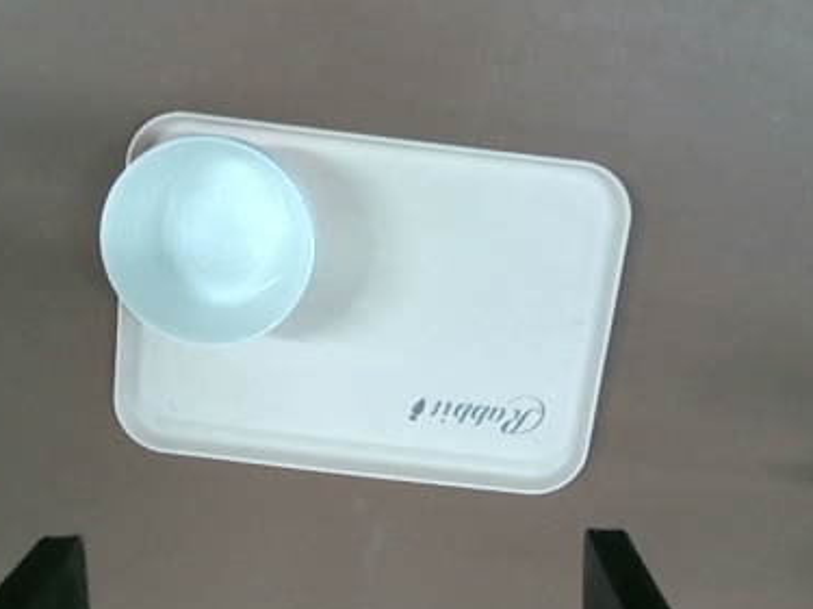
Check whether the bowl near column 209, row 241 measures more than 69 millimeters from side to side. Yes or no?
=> Yes.
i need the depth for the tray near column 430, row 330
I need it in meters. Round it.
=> 0.53 meters.
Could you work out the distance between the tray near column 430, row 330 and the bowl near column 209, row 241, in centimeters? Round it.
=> 15 centimeters.
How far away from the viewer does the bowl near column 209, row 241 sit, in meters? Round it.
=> 0.51 meters.
